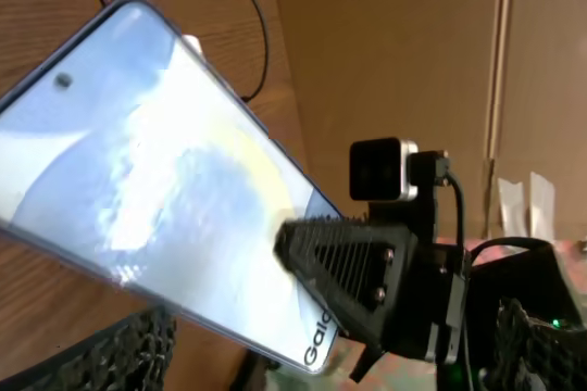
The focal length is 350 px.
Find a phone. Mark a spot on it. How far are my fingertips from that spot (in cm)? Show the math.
Where the fingertips would meet: at (335, 321), depth ≈ 9.5 cm
Phone: at (154, 185), depth ≈ 11.2 cm
Ahead = object depth - fingertip depth = 11.2 - 9.5 = 1.7 cm
Right of the fingertips ≈ -5.8 cm
Down from the fingertips ≈ -3.7 cm
Distance = √(ahead² + right² + down²) = √(1.7² + (-5.8)² + (-3.7)²) = 7.1 cm
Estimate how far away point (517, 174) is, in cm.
79.1
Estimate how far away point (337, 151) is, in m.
0.864
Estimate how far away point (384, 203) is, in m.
0.236
